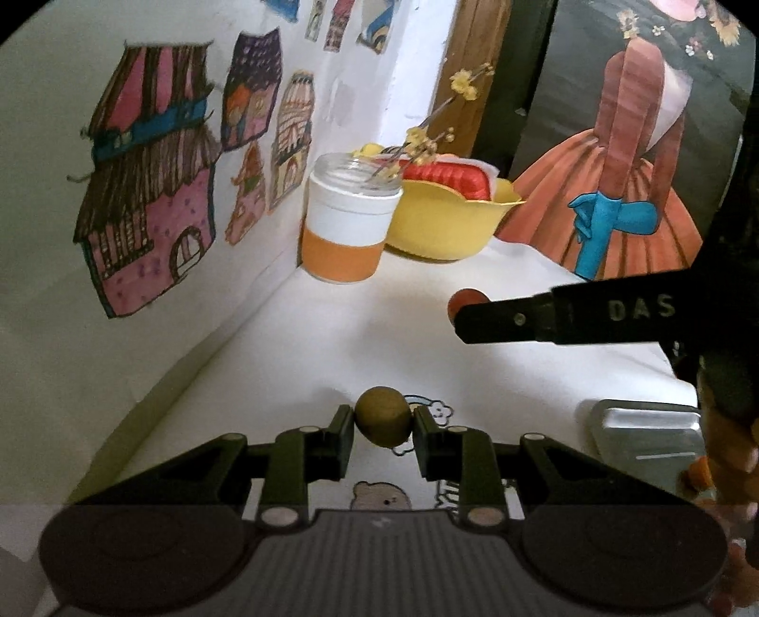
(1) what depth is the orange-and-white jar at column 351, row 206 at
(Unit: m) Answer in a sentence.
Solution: The range from the camera to the orange-and-white jar at column 351, row 206 is 0.277 m.
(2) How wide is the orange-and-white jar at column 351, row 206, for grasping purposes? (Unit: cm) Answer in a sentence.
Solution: A gripper closing on the orange-and-white jar at column 351, row 206 needs an opening of about 7.5 cm.
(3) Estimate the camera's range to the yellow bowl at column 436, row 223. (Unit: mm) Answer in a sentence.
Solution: From the viewpoint of this photo, the yellow bowl at column 436, row 223 is 353 mm away.
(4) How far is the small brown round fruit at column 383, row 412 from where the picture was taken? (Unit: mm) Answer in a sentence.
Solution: The range from the camera to the small brown round fruit at column 383, row 412 is 149 mm.
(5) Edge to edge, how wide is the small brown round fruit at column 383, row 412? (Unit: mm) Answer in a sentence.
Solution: A gripper closing on the small brown round fruit at column 383, row 412 needs an opening of about 24 mm.
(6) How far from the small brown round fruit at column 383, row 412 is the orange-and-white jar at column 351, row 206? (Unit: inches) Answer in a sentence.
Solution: A string stretched from the orange-and-white jar at column 351, row 206 to the small brown round fruit at column 383, row 412 would measure 7.5 in.
